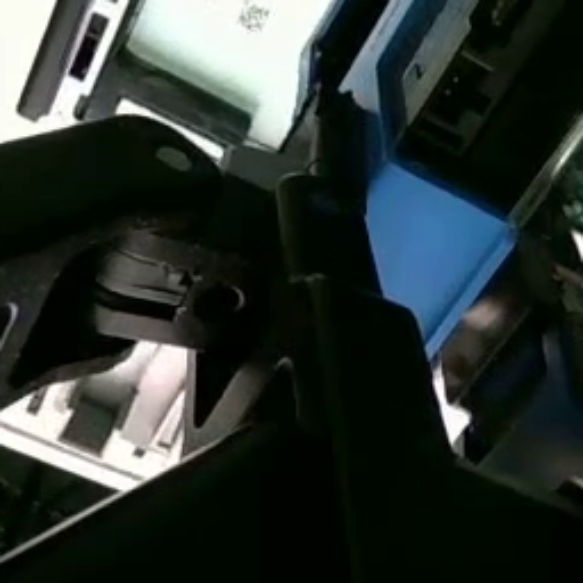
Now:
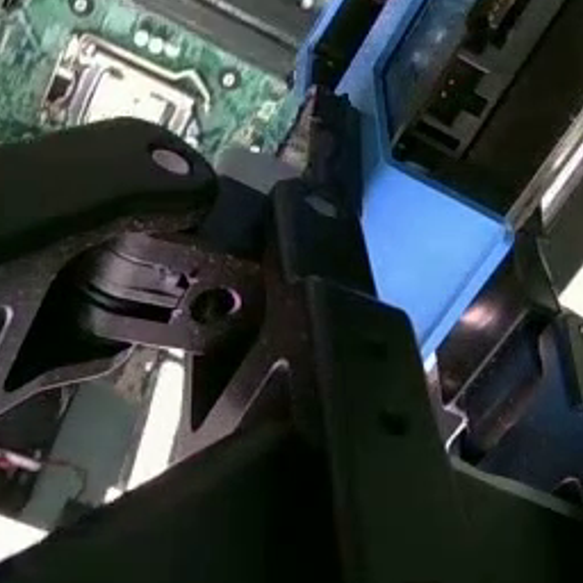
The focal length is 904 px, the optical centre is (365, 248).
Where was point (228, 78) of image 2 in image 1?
out of view
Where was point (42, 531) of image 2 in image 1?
out of view
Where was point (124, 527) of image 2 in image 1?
on the gripper
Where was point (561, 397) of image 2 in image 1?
on the gripper
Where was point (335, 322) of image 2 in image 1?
on the gripper
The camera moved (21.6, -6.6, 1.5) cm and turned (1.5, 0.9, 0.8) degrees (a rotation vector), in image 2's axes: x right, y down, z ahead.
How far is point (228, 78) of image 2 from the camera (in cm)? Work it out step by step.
Same point in image 1: out of view, so can't triangulate
Depth ≈ 42.6 cm
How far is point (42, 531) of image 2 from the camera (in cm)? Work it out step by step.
Same point in image 1: out of view, so can't triangulate
Depth ≈ 35.8 cm
